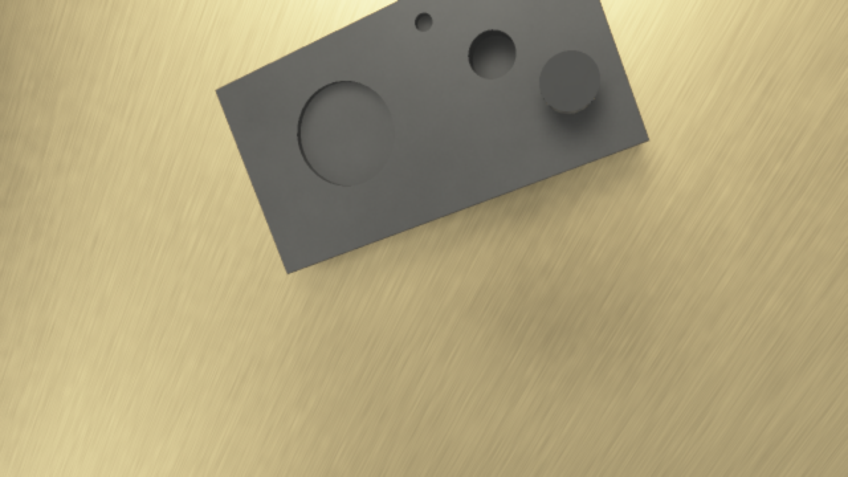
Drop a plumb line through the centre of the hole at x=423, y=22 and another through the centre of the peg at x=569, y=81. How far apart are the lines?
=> 5.8cm
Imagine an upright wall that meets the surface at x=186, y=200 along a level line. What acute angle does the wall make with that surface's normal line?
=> 0 deg
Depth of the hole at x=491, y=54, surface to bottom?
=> 1.1cm
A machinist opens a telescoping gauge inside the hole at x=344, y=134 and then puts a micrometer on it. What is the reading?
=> 4.0cm
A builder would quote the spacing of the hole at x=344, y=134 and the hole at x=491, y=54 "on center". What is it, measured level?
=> 6.3cm
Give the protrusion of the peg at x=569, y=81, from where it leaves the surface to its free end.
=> 1.3cm
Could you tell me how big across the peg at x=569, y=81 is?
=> 2.0cm
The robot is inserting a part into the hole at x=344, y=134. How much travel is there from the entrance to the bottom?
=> 0.3cm
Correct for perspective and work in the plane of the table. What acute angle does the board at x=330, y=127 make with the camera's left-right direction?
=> 21 deg
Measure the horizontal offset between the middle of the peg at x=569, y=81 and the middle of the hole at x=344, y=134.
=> 8.5cm
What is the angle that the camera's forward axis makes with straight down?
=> 16 deg
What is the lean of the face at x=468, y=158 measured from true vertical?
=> 90 deg
